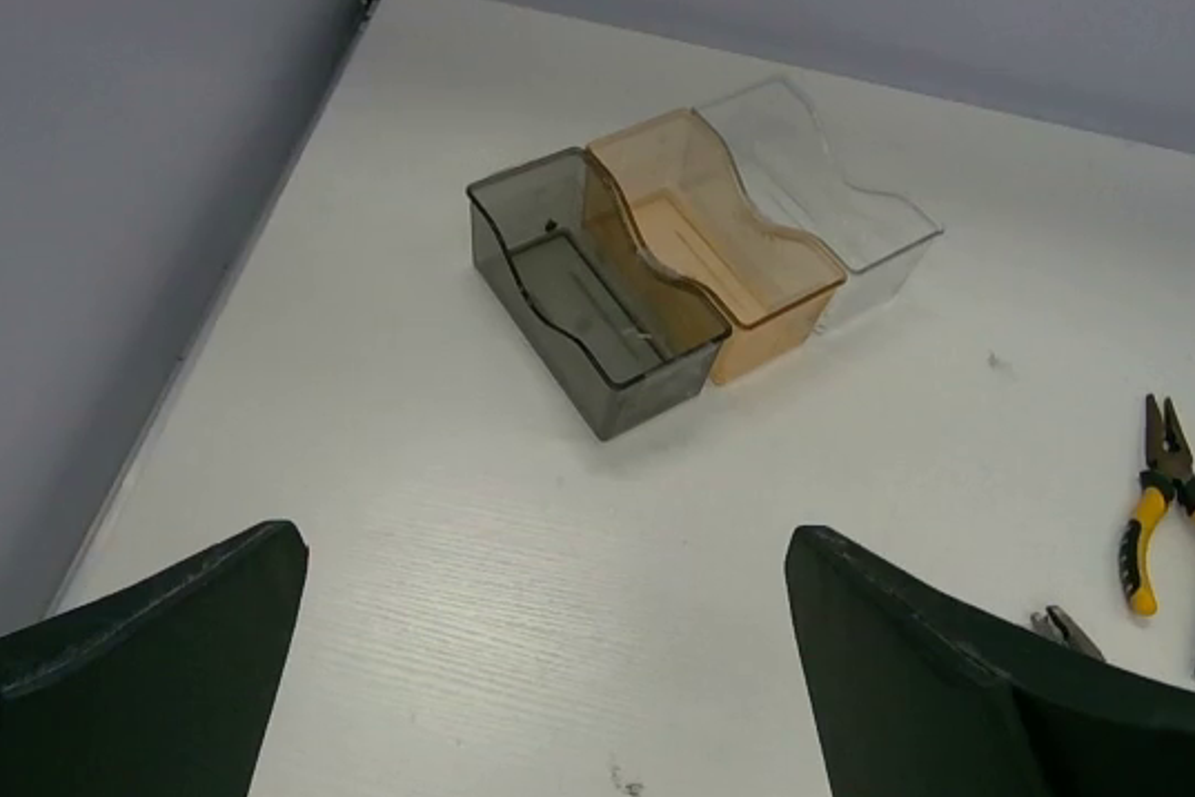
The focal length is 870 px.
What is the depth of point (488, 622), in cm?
43.9
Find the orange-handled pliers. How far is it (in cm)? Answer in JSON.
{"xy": [1167, 481], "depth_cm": 50.4}
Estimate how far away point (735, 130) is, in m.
0.64
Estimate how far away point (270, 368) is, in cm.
50.2
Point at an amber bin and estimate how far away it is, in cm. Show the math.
Position in the image: (766, 272)
Edges: (665, 113), (791, 349)
Size in pixels = √((791 − 665)² + (349 − 113)²) = 268 px
True size ≈ 16.5 cm
Distance = focal length × true size ÷ size in pixels = 870 × 16.5 ÷ 268 = 53.6 cm
